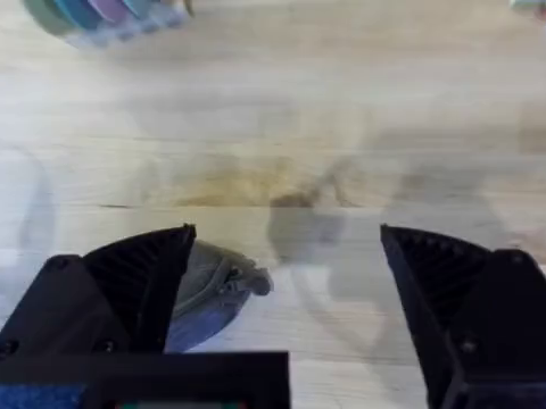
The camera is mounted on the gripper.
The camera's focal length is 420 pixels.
The depth at point column 296, row 312 is 377 millimetres.
For point column 173, row 94 versus point column 506, row 90, closer to the camera is point column 506, row 90.
As the crow flies, point column 64, row 141 to point column 506, row 90 is 410 millimetres.
The range from the camera to point column 383, row 98 is 357 millimetres.
